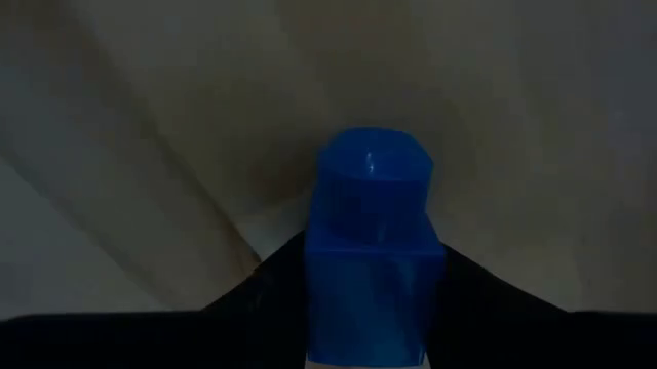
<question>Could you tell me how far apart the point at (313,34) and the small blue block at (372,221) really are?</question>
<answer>about 0.046 metres</answer>
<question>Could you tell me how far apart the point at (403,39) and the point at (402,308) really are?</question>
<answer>about 0.064 metres</answer>
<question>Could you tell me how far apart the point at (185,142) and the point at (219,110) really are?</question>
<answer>about 0.014 metres</answer>
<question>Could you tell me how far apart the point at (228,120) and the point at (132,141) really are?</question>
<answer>about 0.028 metres</answer>
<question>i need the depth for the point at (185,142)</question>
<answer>about 0.091 metres</answer>
